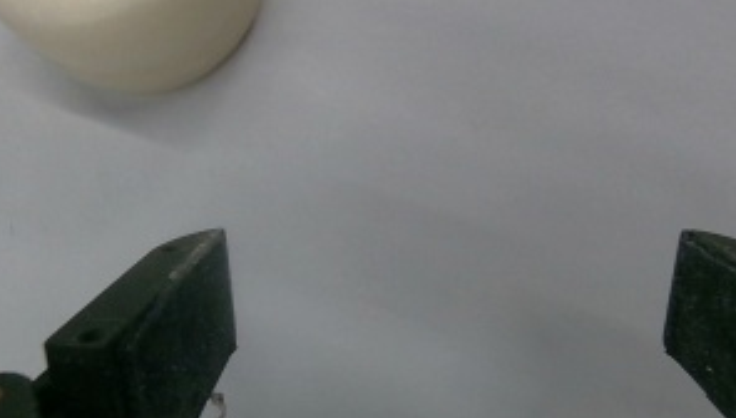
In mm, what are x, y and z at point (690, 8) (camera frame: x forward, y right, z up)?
(142, 88, 55)

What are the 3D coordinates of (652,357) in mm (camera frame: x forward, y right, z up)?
(122, 68, -35)

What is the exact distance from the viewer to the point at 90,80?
14.4 cm

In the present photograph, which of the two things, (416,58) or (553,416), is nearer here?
(553,416)

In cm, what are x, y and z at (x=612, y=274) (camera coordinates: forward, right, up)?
(12.8, 6.0, -1.6)

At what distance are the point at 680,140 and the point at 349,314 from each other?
95 mm

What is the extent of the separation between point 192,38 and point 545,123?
91 millimetres

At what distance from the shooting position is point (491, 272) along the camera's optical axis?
131 mm

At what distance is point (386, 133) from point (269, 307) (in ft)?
0.177

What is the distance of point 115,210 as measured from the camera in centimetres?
14.8

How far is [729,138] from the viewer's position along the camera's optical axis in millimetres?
132

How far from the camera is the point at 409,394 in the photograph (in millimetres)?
127

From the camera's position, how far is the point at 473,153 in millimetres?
140

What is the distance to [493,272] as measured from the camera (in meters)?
0.131

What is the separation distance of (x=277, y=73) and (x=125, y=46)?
3.8 centimetres

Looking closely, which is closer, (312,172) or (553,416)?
(553,416)

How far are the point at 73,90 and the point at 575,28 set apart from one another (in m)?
0.141

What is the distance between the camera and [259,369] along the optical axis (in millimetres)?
132

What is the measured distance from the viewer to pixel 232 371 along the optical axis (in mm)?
133

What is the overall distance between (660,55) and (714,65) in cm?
1.4
